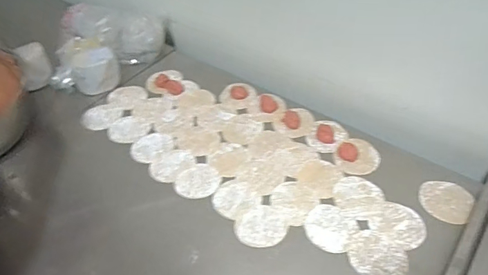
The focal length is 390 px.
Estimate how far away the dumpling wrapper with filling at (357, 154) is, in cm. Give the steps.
Opposite edges: (333, 156), (381, 157)
True size ~ 8.5 cm
Size in pixels = sqrt((381 - 333)**2 + (157 - 156)**2) = 48 px
Depth = focal length * true size / size in pixels = 390 * 8.5 / 48 = 69.1 cm
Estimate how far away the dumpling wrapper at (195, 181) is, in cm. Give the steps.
Opposite edges: (174, 181), (221, 181)
True size ~ 8.4 cm
Size in pixels = 221 - 174 = 47 px
Depth = focal length * true size / size in pixels = 390 * 8.4 / 47 = 69.7 cm
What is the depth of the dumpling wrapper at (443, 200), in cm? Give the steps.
Opposite edges: (418, 200), (474, 200)
True size ~ 9.0 cm
Size in pixels = 474 - 418 = 56 px
Depth = focal length * true size / size in pixels = 390 * 9.0 / 56 = 62.7 cm
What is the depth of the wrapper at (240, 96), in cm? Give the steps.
Opposite edges: (218, 96), (256, 96)
True size ~ 8.0 cm
Size in pixels = 256 - 218 = 38 px
Depth = focal length * true size / size in pixels = 390 * 8.0 / 38 = 82.1 cm
